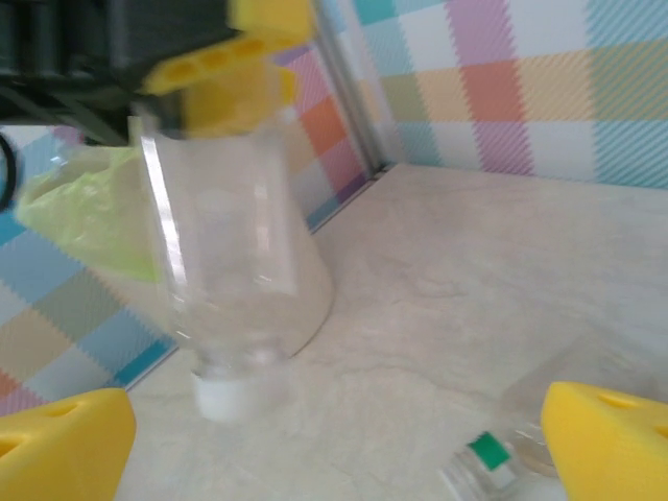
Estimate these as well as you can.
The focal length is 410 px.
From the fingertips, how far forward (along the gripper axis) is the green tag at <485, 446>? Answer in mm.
135 millimetres
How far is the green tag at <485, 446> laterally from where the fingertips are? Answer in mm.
111 millimetres to the right
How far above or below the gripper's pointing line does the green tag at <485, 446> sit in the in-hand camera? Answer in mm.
183 millimetres down
